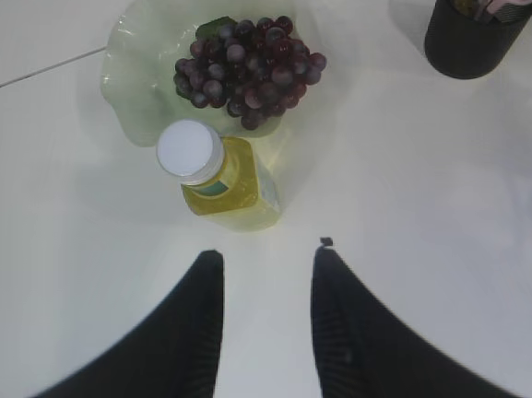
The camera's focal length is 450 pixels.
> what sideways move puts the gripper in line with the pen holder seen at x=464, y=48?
7in right
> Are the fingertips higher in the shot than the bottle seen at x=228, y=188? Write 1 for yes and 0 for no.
0
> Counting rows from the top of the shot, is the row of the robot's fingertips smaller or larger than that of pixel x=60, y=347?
smaller
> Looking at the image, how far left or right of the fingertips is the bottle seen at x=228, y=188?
1in left
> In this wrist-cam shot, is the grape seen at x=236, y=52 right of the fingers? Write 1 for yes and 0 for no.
0
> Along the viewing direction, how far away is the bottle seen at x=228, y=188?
13in
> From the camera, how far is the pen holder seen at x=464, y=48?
16in
